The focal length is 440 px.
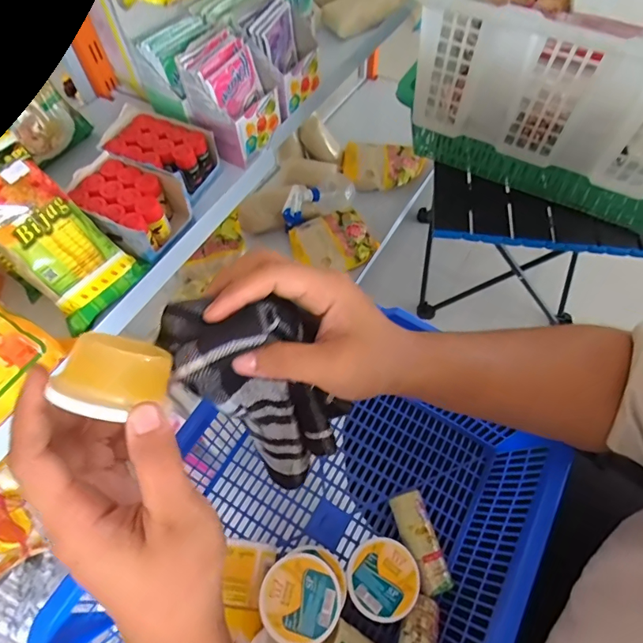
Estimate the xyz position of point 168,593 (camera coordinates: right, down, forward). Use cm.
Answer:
(-6.7, 12.0, 19.4)

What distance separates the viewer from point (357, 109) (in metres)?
1.409

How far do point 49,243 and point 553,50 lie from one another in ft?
1.725

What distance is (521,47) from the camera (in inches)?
18.02

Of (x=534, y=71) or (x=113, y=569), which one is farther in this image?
(x=534, y=71)

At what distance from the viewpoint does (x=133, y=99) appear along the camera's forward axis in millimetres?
650

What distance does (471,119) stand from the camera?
0.554 meters

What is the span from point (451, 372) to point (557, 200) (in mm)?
528

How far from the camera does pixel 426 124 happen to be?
59.8 cm

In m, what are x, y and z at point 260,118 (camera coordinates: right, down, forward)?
(-0.073, -0.243, 0.525)

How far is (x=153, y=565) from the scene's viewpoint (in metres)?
0.192

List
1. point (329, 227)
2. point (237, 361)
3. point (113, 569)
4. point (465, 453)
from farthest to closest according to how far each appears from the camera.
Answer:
point (329, 227), point (465, 453), point (237, 361), point (113, 569)

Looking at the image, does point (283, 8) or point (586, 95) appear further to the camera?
point (283, 8)

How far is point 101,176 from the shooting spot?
18.46 inches

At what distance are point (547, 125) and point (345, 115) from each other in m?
1.052

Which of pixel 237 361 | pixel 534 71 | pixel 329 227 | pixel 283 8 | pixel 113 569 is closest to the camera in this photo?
pixel 113 569

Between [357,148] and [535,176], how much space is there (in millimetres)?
581

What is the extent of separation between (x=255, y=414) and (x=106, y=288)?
9.47 inches

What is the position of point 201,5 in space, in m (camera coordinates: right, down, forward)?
(-0.146, -0.383, 0.532)

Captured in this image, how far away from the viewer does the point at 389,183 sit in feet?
3.577

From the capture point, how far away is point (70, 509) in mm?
189

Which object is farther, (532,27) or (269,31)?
(269,31)

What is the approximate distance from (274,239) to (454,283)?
1.441 feet
